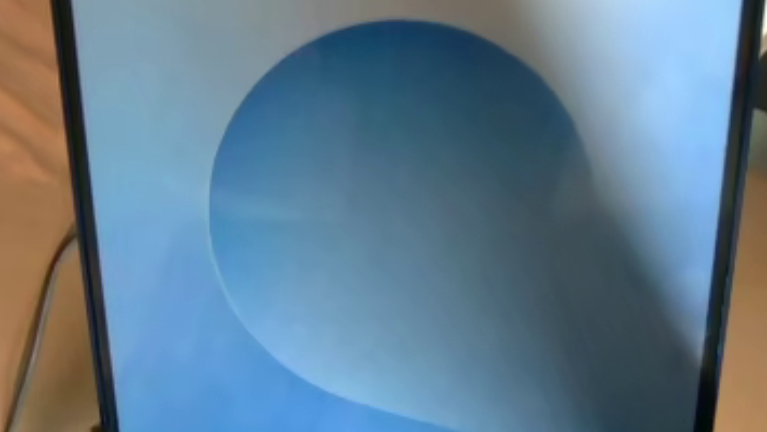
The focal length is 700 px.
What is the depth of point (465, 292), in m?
0.08
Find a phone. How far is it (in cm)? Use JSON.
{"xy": [411, 44], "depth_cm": 7.7}
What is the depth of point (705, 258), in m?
0.08
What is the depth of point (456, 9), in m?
0.08
